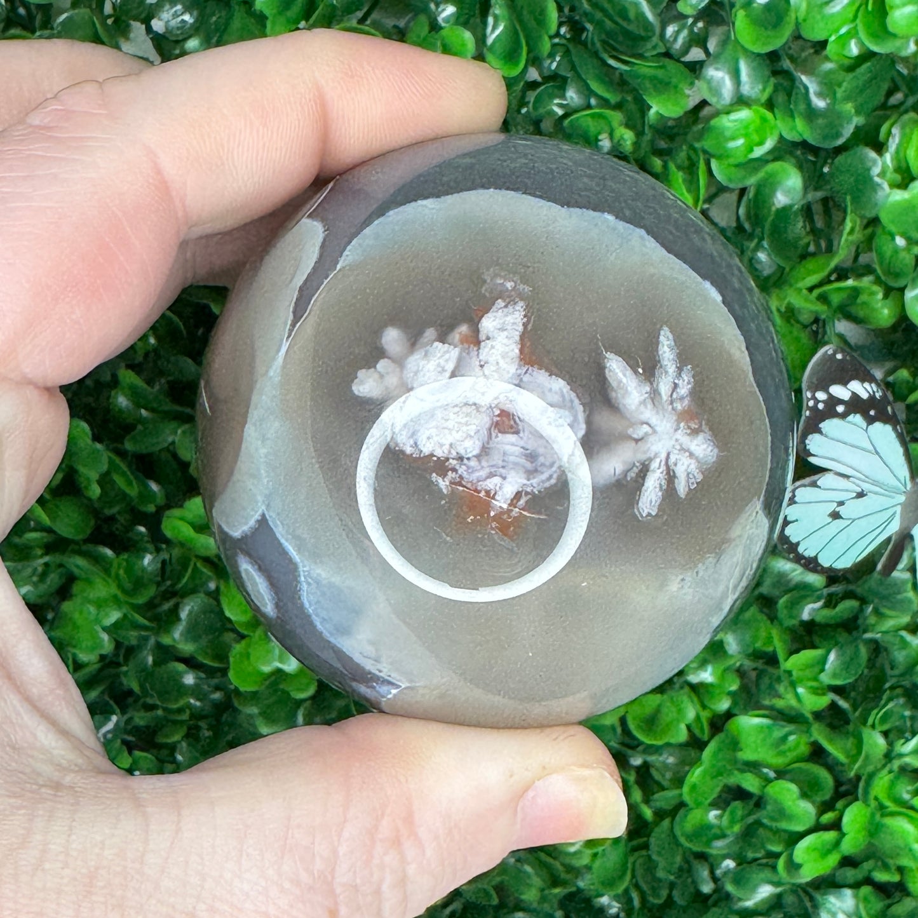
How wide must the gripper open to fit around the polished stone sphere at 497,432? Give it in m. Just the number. 0.075
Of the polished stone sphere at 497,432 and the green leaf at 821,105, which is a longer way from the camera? green leaf
